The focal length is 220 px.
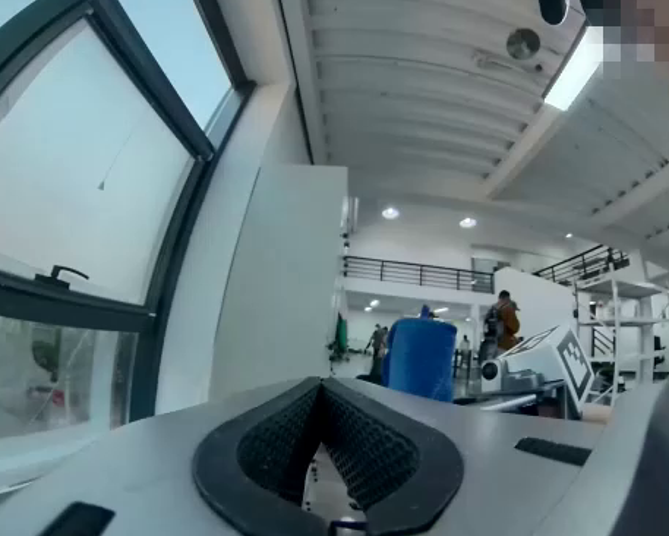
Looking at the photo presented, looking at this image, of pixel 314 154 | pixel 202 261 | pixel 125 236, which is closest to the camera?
pixel 125 236

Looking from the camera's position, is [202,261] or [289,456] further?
[202,261]

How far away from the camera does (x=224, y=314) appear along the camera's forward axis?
2.523 ft

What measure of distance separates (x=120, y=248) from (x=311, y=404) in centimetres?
90.0

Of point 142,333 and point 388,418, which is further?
point 142,333

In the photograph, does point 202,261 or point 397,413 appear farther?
point 202,261

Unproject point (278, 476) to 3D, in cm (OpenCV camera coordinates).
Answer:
(-2.0, 8.3, 6.6)

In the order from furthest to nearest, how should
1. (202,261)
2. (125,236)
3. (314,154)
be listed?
1. (314,154)
2. (202,261)
3. (125,236)

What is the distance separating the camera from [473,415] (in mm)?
65

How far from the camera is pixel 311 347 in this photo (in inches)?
29.62

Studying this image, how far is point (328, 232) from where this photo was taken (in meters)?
0.852

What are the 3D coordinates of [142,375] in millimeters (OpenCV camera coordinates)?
(-804, 461, 686)

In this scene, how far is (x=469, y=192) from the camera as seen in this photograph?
2.355 meters

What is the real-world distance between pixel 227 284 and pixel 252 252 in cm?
15.9

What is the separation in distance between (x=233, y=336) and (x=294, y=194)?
61.8cm

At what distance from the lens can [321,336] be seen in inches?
30.04

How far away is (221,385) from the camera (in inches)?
27.85

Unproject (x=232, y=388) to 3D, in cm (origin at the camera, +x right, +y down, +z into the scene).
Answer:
(-37.3, 45.1, 70.7)

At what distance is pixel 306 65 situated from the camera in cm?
119.4

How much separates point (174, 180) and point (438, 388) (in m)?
1.108

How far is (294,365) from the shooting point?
736 mm

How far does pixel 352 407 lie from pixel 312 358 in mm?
718

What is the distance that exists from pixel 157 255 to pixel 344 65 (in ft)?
5.882
